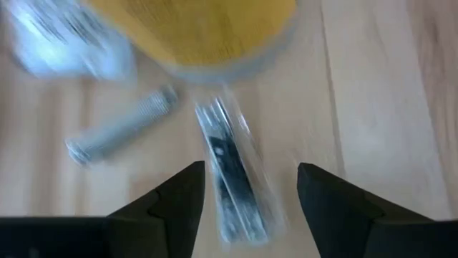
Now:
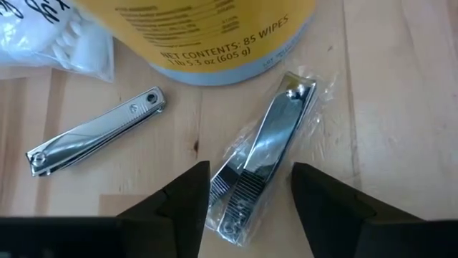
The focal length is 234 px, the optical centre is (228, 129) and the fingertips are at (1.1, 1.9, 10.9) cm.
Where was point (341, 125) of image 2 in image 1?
[324, 116]
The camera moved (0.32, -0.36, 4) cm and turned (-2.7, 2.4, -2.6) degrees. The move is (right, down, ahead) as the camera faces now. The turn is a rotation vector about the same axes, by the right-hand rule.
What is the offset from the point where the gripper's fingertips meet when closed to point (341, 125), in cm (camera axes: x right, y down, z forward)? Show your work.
Same point in image 1: (324, 116)
Lens distortion: small
With the camera's turn undone = (324, 116) rotated by (2.7, -2.4, 2.6) degrees = (314, 109)
Parallax in x = 314 - 341 = -27 px
Pixels from centre = 314 - 228 = 86 px
Depth = (focal length * move right - pixels from centre * move ahead) / parallax = (234 * 0.32 - 86 * 4) / (-27) = (74.88 - 344) / (-27) = -269.12 / (-27) = 10.0 cm
Right of the camera = (x - centre x) * depth / focal length = (341 - 228) * 10.0 / 234 = 4.8 cm
Down from the camera = (y - centre y) * depth / focal length = (125 - 129) * 10.0 / 234 = -0.2 cm
Offset = (right, down, depth) - fingertips = (4.8, -0.2, 10.0) - (1.1, 1.9, 10.9) = (3.7, -2.1, -0.9) cm
Between the fingers? no
